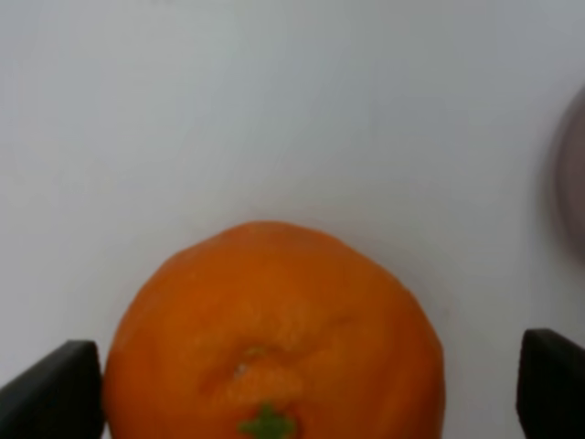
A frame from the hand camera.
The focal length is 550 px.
| point (61, 37) distance from lens (cm) | 14 |
| distance camera to point (285, 391) (cm) | 9 |
| farther from lens, point (549, 154) or the orange @ (275, 330) | point (549, 154) |
| camera depth of point (362, 178) (cm) | 15 |
| distance from camera to point (548, 145) (cm) | 15 |
| point (54, 275) distance from viewpoint (cm) | 15 |
